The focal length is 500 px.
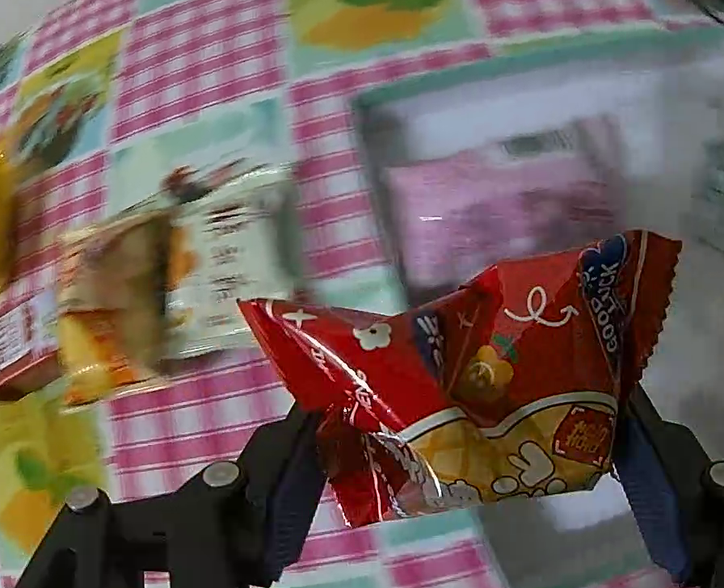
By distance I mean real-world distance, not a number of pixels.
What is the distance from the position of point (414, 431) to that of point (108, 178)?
0.265m

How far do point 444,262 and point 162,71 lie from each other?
23.5 cm

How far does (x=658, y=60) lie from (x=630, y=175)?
85mm

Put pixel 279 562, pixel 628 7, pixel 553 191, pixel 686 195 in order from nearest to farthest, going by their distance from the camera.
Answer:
1. pixel 279 562
2. pixel 553 191
3. pixel 686 195
4. pixel 628 7

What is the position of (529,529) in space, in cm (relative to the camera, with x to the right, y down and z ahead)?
(6.2, 9.6, 17.4)

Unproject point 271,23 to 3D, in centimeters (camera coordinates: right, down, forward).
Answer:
(-6.6, -17.1, 28.4)

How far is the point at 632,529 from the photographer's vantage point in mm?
165

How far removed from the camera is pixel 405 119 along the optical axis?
0.786ft

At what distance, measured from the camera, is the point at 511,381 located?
0.082 metres

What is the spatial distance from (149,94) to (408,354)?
28.3 centimetres

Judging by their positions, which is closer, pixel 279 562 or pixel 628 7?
pixel 279 562

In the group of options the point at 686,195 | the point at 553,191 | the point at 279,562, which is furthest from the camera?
the point at 686,195

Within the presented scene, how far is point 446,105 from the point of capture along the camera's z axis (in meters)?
0.236

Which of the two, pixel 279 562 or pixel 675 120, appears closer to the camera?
pixel 279 562

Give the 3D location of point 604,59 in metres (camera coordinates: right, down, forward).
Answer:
(0.127, -0.127, 0.222)

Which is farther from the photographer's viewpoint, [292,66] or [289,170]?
[292,66]

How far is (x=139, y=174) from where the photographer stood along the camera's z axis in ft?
0.875

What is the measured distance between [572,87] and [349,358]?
0.222 meters

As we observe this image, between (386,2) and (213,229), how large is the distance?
18.0 cm

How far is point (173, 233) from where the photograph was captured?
0.745 feet

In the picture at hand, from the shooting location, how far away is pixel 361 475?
0.324 ft

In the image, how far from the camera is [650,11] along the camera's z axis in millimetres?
245

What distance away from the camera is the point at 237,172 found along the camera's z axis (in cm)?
25.6
